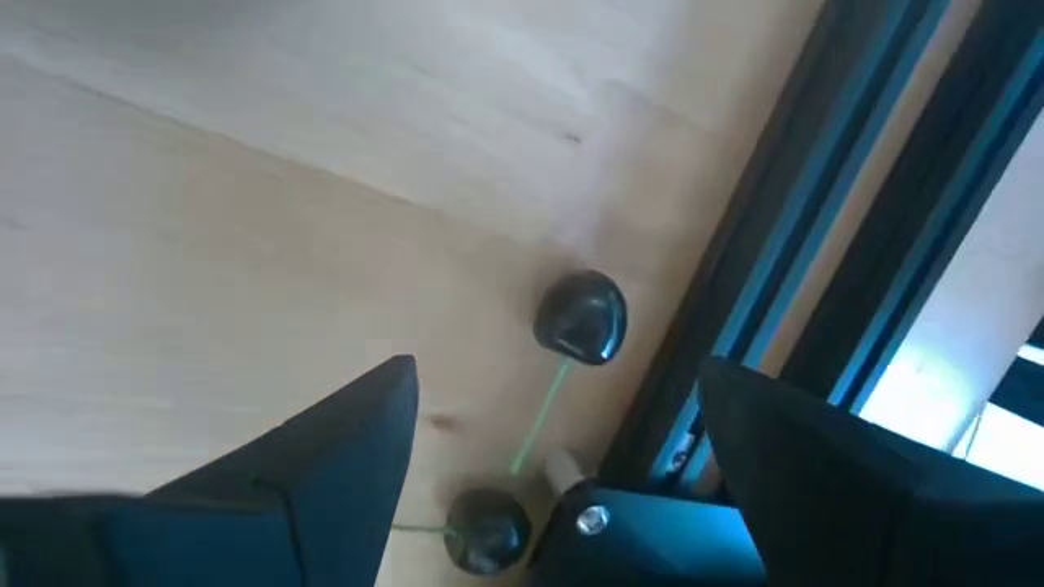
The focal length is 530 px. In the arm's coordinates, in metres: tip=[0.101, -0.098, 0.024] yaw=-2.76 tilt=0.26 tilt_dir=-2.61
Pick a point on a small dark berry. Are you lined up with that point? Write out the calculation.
Small dark berry: at (583, 315)
Spot straight below the gripper: (520, 313)
Offset right in the image ≈ 0.012 m
Offset up in the image ≈ 0.004 m
Image right, in the arm's axes = (cos(yaw), sin(yaw)) = (cos(-2.76), sin(-2.76)) = (-0.928, -0.372)
Image up, in the arm's axes = (-sin(yaw), cos(yaw)) = (0.372, -0.928)
Move = offset right × image right + offset up × image up = 0.012 × (-0.928, -0.372) + 0.004 × (0.372, -0.928) = (-0.010, -0.008) m
New position = tip + move = (0.101, -0.098) + (-0.010, -0.008) = (0.091, -0.106) m
Length of the move = √((-0.010)² + (-0.008)²) = 0.013 m
Lined up (within 0.02 m)? 0.013 < 0.02, so yes
